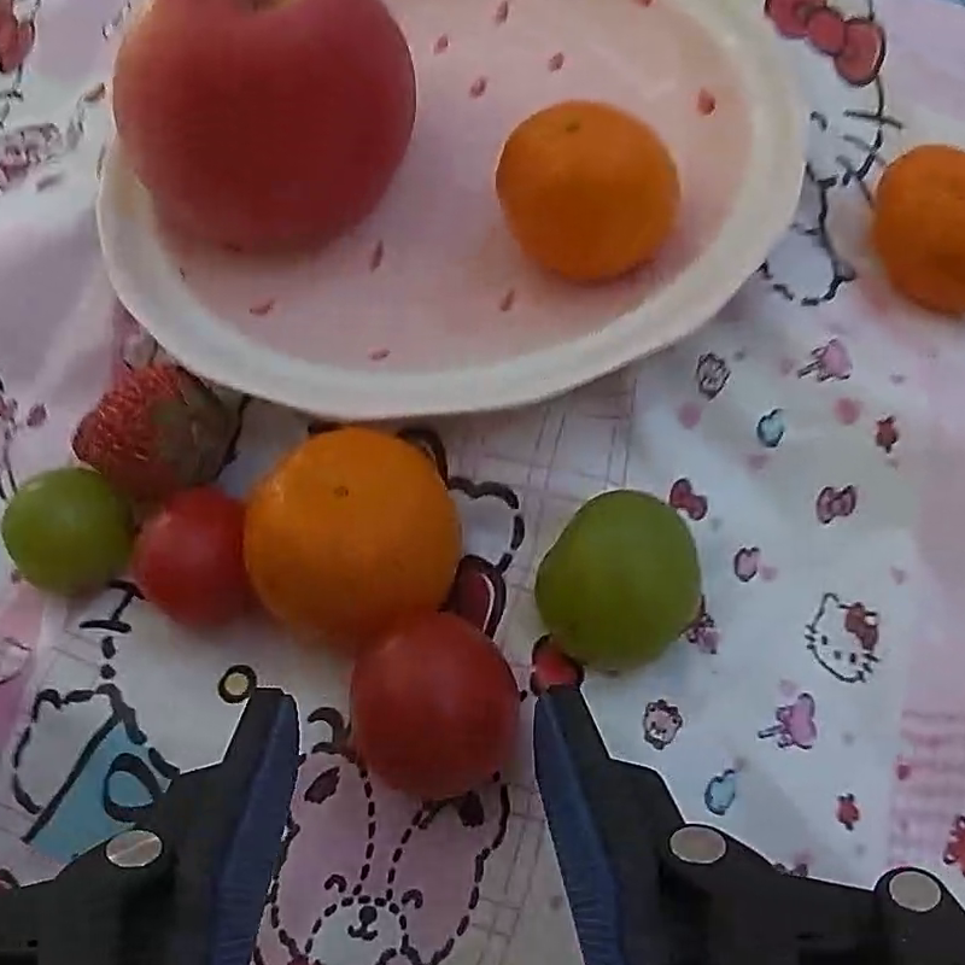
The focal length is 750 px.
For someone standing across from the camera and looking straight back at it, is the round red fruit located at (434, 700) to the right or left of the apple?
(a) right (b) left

b

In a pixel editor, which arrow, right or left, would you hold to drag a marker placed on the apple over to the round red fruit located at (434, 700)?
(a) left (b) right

b

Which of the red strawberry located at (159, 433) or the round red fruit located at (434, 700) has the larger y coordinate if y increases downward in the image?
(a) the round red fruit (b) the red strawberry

a

